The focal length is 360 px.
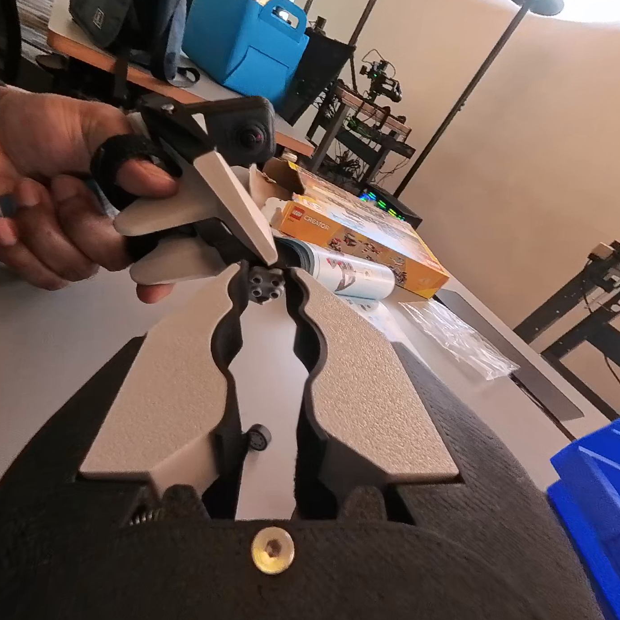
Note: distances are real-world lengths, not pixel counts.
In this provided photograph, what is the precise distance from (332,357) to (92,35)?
109.7 cm

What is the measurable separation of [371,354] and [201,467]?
0.159 feet

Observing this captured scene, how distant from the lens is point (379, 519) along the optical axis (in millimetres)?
60

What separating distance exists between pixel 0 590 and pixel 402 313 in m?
0.456

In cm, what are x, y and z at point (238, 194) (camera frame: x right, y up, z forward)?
(-3.3, 5.2, 15.7)

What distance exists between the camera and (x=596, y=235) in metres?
2.350

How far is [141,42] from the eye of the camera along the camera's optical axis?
2.611ft

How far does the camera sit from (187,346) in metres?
0.089

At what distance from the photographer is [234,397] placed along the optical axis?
0.077 m

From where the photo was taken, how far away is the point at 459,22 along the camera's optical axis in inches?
120.78

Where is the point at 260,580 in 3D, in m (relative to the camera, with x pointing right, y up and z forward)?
(-0.007, -0.036, 0.048)

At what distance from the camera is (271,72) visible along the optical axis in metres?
1.295

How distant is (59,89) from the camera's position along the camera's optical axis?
965 millimetres

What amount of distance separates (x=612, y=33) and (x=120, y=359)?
3.368 m

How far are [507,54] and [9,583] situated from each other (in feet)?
12.022

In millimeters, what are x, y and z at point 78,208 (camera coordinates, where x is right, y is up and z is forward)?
(-118, 51, 169)

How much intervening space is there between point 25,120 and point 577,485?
435mm

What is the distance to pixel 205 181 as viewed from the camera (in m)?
0.158
